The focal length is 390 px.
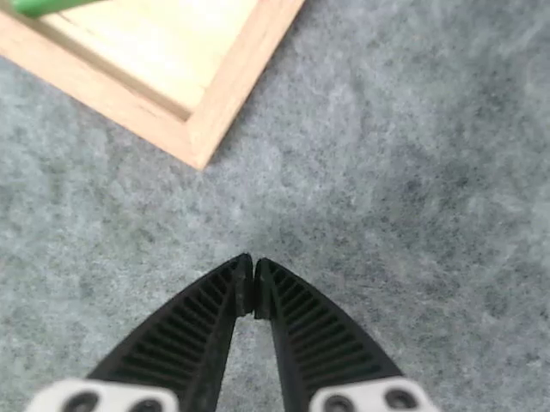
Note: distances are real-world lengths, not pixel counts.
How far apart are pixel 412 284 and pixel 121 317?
10.2 cm

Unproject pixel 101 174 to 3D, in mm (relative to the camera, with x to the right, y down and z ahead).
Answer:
(-53, -8, 123)

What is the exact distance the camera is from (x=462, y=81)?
0.13 metres

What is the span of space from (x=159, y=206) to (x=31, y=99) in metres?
0.05

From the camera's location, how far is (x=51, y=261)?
12.8cm

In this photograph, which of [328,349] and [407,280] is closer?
[328,349]

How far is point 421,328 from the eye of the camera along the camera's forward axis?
0.469ft

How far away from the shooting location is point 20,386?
0.445 ft

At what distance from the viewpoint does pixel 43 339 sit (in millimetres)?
133

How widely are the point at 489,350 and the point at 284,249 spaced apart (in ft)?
0.29

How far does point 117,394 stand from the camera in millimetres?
71

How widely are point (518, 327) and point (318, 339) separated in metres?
0.10

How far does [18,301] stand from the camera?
0.13 m

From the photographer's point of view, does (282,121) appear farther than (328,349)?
Yes

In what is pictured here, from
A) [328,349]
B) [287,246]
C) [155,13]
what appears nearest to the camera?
[328,349]

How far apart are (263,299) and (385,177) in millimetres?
58

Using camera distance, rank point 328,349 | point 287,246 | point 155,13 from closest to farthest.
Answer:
point 328,349 < point 155,13 < point 287,246

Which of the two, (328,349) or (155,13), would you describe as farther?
(155,13)

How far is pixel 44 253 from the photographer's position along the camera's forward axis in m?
0.13

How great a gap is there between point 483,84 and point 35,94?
5.52 inches

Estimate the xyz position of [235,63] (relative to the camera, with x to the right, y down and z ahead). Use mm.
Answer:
(-10, -39, 110)

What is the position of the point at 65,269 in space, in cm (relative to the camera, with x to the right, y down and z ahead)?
(-6.7, 2.2, 12.9)

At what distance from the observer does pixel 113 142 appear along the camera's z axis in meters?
0.12
